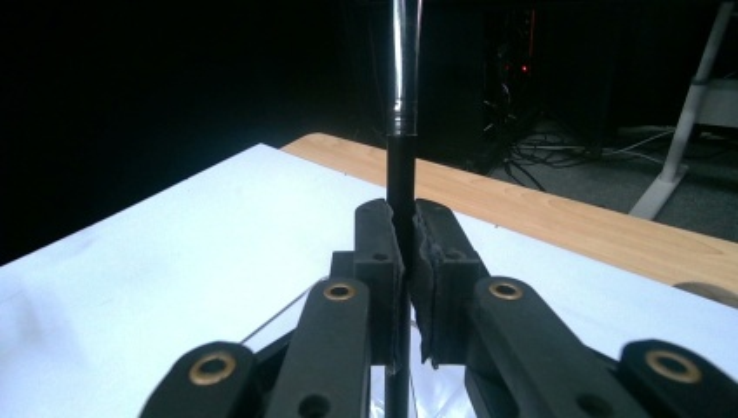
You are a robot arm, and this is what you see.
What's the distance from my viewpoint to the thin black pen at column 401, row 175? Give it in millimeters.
That's 87 millimeters.
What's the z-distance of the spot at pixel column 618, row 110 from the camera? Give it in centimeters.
Around 164.3 centimeters.
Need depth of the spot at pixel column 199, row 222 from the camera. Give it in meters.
Depth: 0.428 meters.
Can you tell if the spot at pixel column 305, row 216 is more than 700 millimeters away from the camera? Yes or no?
No
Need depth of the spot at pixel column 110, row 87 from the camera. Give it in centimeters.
Close to 77.7 centimeters.
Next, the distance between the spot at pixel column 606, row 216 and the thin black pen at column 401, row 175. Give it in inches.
It's about 13.5 inches.
